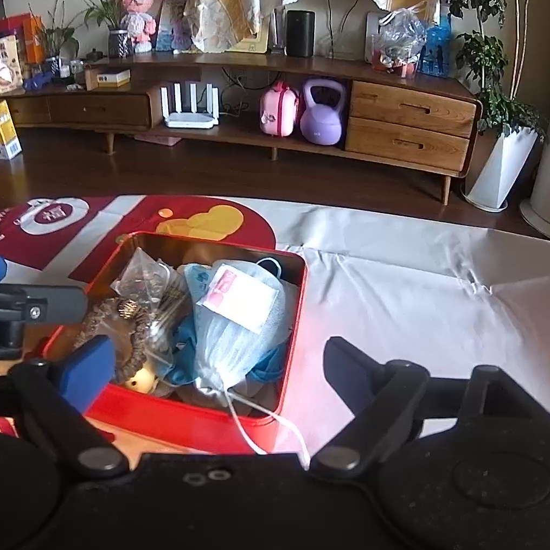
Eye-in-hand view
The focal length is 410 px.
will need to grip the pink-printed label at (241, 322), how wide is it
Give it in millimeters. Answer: About 48 millimetres.
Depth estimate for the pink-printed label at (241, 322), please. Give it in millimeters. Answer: About 280 millimetres.
